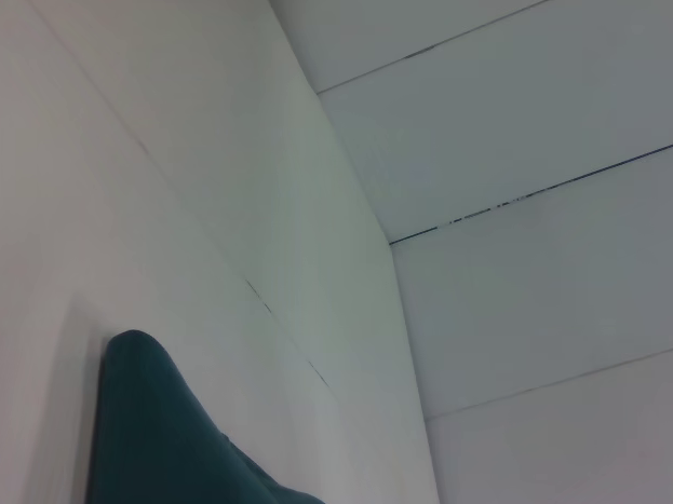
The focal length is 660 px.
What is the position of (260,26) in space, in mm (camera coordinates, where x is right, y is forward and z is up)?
(-95, 836, 285)

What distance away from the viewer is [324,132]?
102.3cm

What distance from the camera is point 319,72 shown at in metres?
1.033

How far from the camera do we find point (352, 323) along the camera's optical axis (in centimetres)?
80.0

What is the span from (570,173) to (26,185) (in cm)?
110.7

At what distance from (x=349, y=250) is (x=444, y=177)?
37.0cm

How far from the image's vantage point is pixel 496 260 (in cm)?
121.4

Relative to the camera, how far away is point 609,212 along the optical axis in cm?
118.1

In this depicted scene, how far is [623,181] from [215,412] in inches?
40.74

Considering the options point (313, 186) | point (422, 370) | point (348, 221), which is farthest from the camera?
point (422, 370)

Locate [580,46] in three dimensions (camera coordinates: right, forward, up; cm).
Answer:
(38.5, 105.1, 32.4)

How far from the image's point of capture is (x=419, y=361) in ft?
3.786

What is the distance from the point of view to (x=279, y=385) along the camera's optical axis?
497 millimetres

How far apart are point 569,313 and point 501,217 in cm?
24.3

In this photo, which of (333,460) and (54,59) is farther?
(333,460)

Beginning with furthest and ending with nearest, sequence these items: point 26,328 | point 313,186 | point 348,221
point 348,221
point 313,186
point 26,328

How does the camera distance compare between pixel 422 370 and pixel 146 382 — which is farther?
pixel 422 370

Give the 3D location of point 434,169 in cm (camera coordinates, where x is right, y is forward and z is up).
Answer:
(17.9, 120.0, 15.0)

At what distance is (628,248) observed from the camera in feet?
3.703

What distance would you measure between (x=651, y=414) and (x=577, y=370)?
0.401 feet

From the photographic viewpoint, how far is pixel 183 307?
389mm

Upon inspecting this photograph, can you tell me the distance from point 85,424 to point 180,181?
208 millimetres

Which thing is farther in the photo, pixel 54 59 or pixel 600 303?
pixel 600 303
